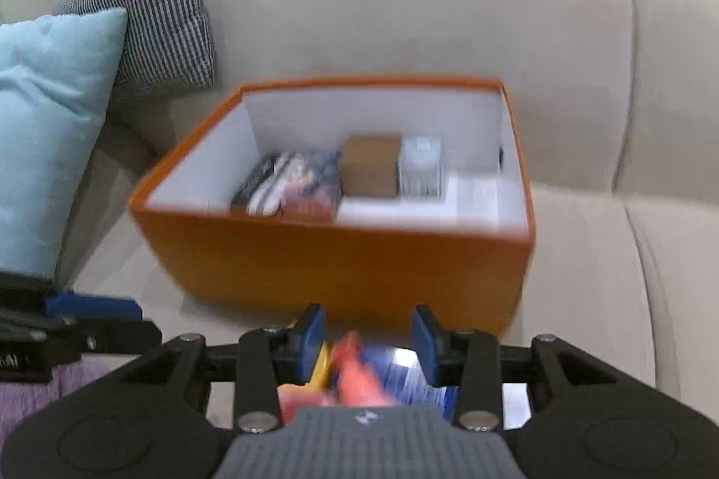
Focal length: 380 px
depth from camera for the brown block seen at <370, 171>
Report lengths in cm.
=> 38.3 cm
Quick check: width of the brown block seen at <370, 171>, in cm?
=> 5.9 cm
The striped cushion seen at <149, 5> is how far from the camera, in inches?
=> 14.0 in
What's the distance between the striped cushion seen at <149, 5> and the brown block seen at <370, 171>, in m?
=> 0.365 m
